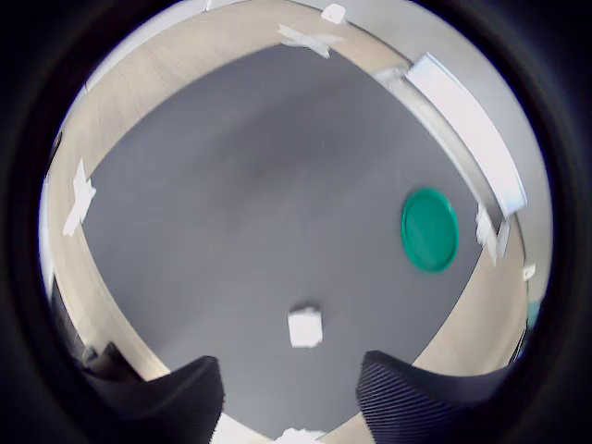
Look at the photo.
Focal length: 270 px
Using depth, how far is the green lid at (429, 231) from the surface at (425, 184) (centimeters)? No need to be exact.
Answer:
approx 5 cm
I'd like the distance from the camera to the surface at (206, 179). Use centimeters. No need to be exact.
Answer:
I'd say 20 cm.
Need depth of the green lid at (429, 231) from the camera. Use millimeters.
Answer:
About 234 mm from the camera.
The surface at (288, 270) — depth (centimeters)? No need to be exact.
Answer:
I'd estimate 20 cm.
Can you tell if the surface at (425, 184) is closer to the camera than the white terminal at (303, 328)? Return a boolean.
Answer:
False
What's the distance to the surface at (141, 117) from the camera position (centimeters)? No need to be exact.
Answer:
Roughly 20 cm from the viewpoint.
